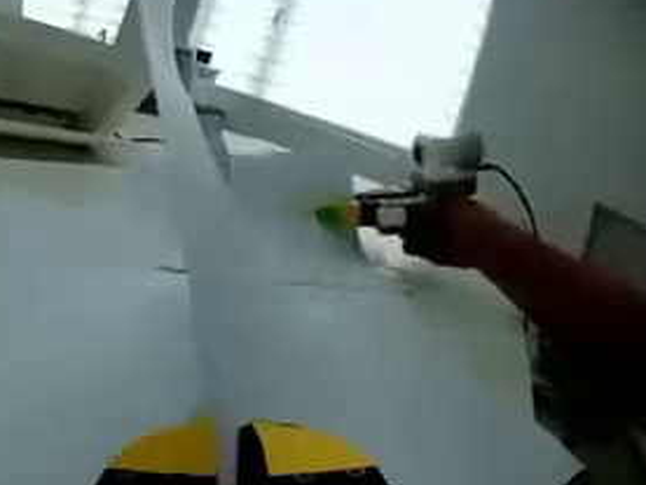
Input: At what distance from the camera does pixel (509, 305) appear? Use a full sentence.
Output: The picture puts pixel (509, 305) at a depth of 64.2 centimetres.
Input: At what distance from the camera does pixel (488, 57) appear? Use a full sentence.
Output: The picture puts pixel (488, 57) at a depth of 231.8 centimetres.
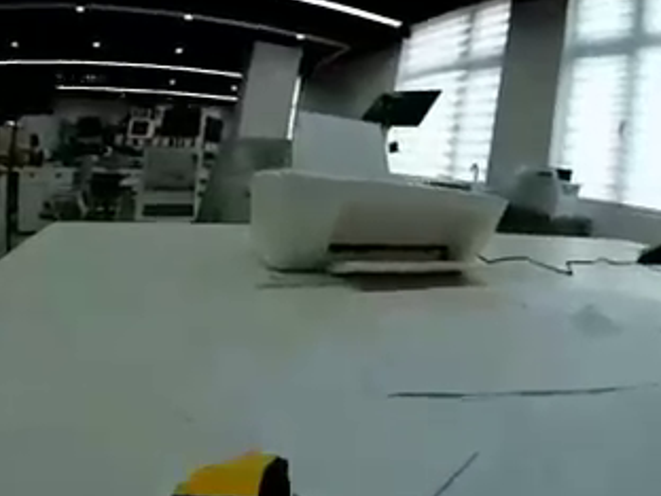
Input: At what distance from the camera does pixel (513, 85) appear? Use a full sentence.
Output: The picture puts pixel (513, 85) at a depth of 320.7 centimetres.
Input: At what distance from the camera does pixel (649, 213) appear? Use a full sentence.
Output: The picture puts pixel (649, 213) at a depth of 212.6 centimetres.
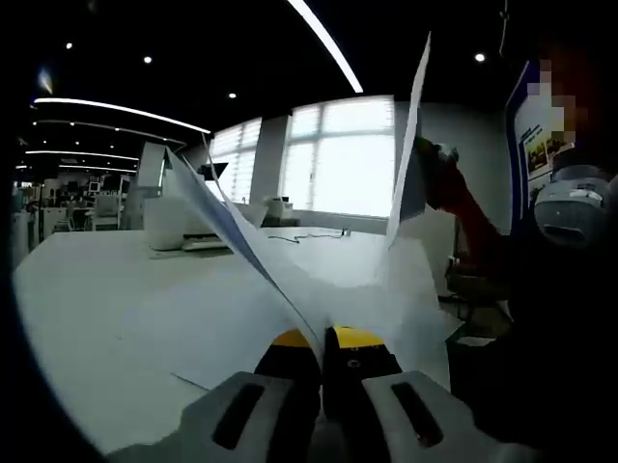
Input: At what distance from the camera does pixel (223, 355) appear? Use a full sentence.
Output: The picture puts pixel (223, 355) at a depth of 14.0 centimetres.
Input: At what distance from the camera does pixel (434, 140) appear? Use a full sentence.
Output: The picture puts pixel (434, 140) at a depth of 210.6 centimetres.
